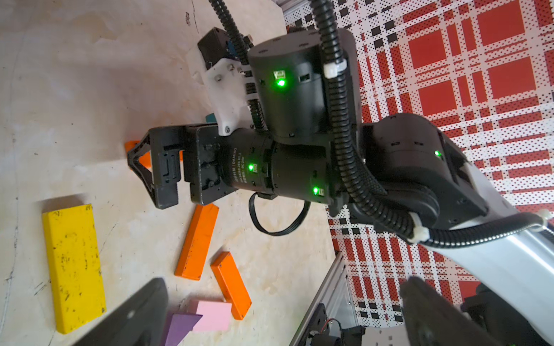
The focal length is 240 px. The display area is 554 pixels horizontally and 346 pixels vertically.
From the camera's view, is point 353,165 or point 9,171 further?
point 9,171

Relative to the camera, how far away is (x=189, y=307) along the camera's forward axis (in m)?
0.30

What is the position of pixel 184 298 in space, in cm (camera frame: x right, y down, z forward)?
(-10.9, 13.7, 29.9)

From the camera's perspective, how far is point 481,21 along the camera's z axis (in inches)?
19.50

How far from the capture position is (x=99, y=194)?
0.23 m

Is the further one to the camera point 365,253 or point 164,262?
point 365,253

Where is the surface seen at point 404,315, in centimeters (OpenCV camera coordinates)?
(5.0, 5.1, 9.7)

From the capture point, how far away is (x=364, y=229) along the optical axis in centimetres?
71.2

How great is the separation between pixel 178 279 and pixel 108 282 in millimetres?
76

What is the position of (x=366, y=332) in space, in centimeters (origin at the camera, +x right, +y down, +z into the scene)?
(15.1, 24.8, 41.9)

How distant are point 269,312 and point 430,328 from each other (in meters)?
0.40

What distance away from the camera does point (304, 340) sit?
1.617 ft

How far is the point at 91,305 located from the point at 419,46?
72.4 cm

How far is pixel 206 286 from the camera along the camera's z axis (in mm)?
328

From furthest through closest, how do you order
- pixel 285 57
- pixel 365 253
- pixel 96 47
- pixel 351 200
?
1. pixel 365 253
2. pixel 96 47
3. pixel 351 200
4. pixel 285 57

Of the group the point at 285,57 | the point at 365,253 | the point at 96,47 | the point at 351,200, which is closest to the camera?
the point at 285,57

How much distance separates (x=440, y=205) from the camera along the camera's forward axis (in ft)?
0.48

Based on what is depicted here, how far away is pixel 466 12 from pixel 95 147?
72.7cm

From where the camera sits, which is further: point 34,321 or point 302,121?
point 34,321

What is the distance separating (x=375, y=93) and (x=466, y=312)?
0.49 meters

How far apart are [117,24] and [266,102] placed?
0.24 m

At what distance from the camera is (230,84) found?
0.22 m

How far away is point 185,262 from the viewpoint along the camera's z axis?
293 mm
